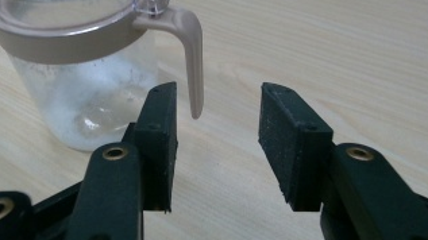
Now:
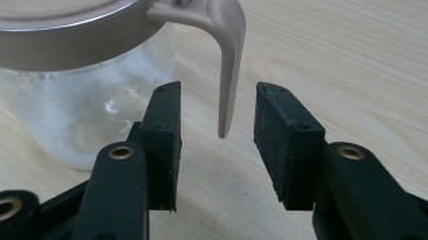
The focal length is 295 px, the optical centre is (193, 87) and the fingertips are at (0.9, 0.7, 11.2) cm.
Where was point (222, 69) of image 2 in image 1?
[186, 63]
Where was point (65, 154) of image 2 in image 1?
[74, 138]
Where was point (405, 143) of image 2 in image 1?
[347, 122]
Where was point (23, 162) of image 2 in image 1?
[41, 149]
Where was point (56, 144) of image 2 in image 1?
[67, 129]
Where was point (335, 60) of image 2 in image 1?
[291, 61]
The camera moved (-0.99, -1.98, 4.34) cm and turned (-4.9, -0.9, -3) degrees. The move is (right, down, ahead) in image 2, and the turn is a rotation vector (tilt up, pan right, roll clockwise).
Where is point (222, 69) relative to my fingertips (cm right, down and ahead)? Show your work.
In image 1: (186, 63)
Lens distortion: small
With the camera's turn undone = (186, 63) rotated by (4.9, 0.9, 3) degrees = (193, 37)
Disparity in y = 37 - 69 = -32 px
Pixels from centre = 37 - 87 = -50 px
Depth = (focal length * move down - pixels from centre * move ahead) / disparity = (295 * (-1.98) - (-50) * 4.34) / (-32) = (-584.1 - (-217)) / (-32) = -367.1 / (-32) = 11.5 cm
Right of the camera = (x - centre x) * depth / focal length = (222 - 193) * 11.5 / 295 = 1.1 cm
Down from the camera = (y - centre y) * depth / focal length = (69 - 87) * 11.5 / 295 = -0.7 cm
Offset = (right, down, depth) - fingertips = (1.1, -0.7, 11.5) - (0.9, 0.7, 11.2) = (0.2, -1.4, 0.3) cm
Between the fingers? maybe
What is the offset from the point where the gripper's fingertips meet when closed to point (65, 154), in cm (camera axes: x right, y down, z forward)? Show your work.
In image 1: (74, 138)
Lens distortion: small
With the camera's turn undone = (74, 138) rotated by (4.9, 0.9, 3) degrees = (79, 106)
Disparity in y = 106 - 154 = -48 px
Pixels from centre = 106 - 87 = 19 px
Depth = (focal length * move down - pixels from centre * move ahead) / disparity = (295 * (-1.98) - 19 * 4.34) / (-48) = (-584.1 - 82.46) / (-48) = -666.56 / (-48) = 13.9 cm
Right of the camera = (x - centre x) * depth / focal length = (65 - 193) * 13.9 / 295 = -6.0 cm
Down from the camera = (y - centre y) * depth / focal length = (154 - 87) * 13.9 / 295 = 3.2 cm
Offset = (right, down, depth) - fingertips = (-6.0, 3.2, 13.9) - (0.9, 0.7, 11.2) = (-6.9, 2.5, 2.7) cm
Between the fingers? no
